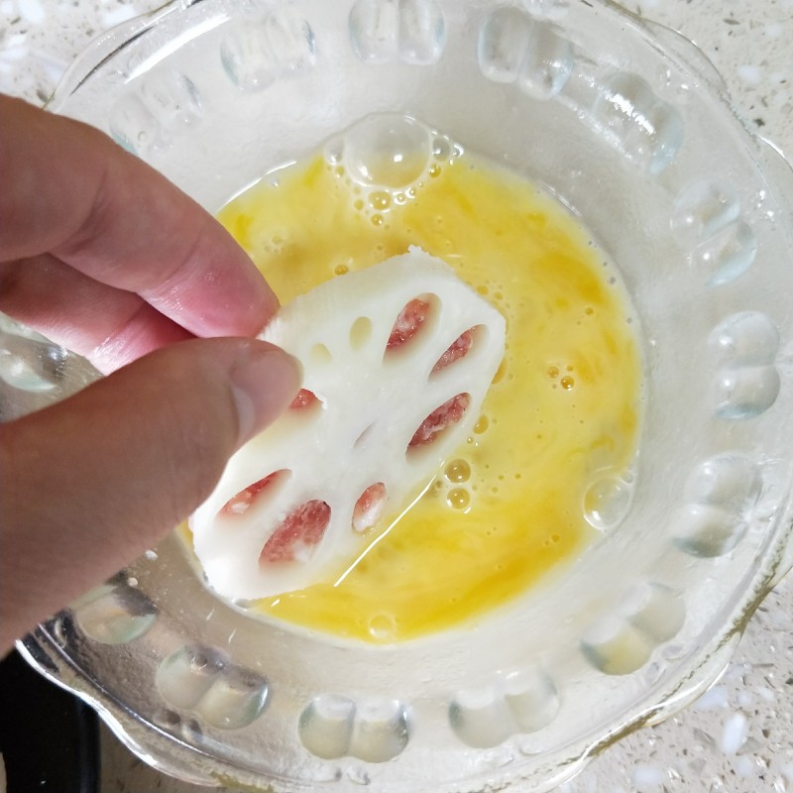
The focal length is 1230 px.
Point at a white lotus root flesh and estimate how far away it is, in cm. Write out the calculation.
Position in the image: (350, 423)
Opposite edges: (225, 596), (457, 278)
Apparent span = sqrt((457 - 225)^2 + (596 - 278)^2) = 394 px
Actual span ≈ 7.6 cm
Distance from the camera = focal length * actual span / apparent span = 1230 * 7.6 / 394 = 23.7 cm
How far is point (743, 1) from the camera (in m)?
0.263
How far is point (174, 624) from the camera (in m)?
0.238
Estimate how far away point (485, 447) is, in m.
0.262
